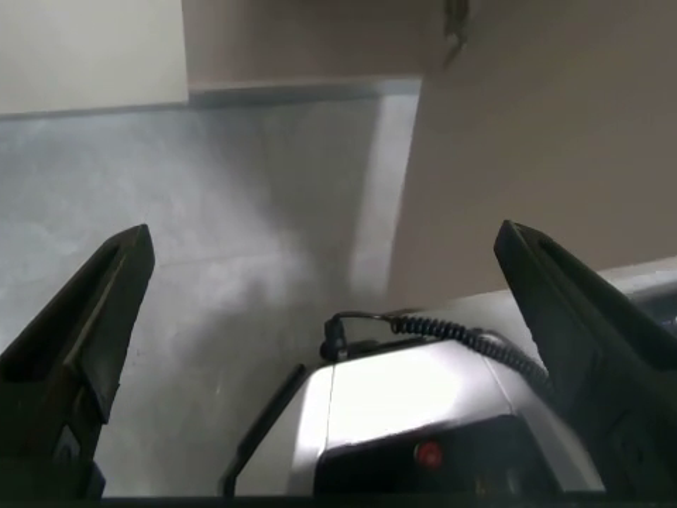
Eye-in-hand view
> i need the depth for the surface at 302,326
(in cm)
77 cm
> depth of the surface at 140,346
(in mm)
687 mm
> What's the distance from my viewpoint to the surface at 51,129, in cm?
71 cm
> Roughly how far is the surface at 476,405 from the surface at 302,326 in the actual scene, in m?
0.31 m
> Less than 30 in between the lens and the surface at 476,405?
yep
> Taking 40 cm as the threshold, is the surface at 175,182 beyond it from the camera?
yep
